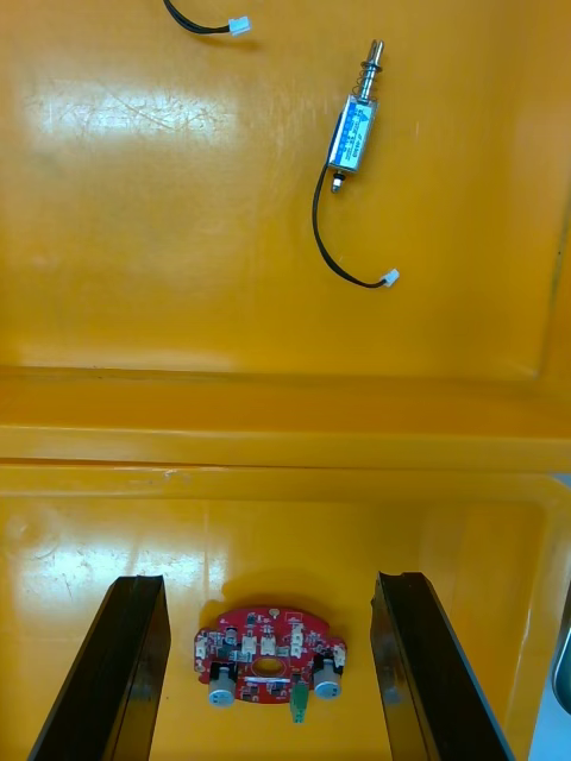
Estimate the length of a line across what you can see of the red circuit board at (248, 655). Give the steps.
Actual size ~ 8.8 cm
Edges: (195, 655), (345, 655)
Size in pixels = 345 - 195 = 150 px
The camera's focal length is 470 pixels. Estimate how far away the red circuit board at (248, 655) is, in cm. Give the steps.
Distance = focal length * actual size / size in pixels = 470 * 8.8 / 150 = 27.6 cm
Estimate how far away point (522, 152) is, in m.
0.216
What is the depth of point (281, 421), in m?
0.195
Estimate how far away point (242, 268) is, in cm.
22.9
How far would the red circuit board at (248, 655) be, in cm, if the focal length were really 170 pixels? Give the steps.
Distance = focal length * actual size / size in pixels = 170 * 8.8 / 150 = 10.0 cm
